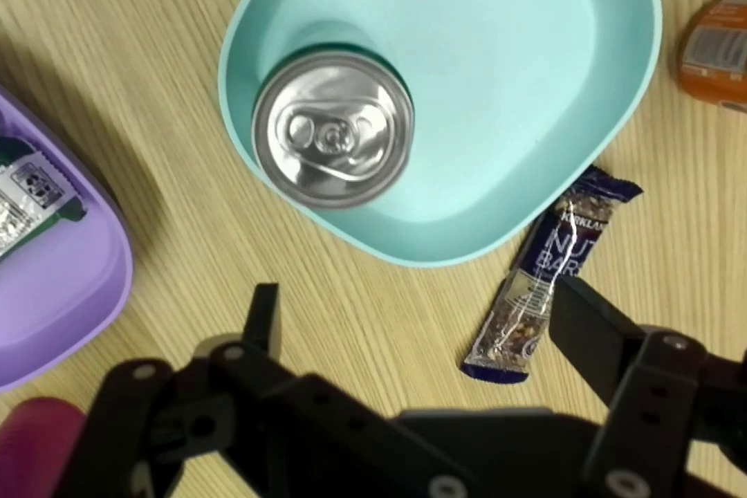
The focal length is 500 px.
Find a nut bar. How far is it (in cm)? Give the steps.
Pixel: (528, 304)
Edges: (480, 379), (607, 174)
Apparent size = sqrt((607 - 480)**2 + (379 - 174)**2) = 241 px
Real size ~ 15.8 cm
Depth = focal length * real size / apparent size = 500 * 15.8 / 241 = 32.8 cm
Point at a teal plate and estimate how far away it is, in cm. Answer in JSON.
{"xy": [496, 229], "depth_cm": 28.3}
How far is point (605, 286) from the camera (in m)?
0.334
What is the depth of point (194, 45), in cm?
25.3
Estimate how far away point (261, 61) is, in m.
0.254
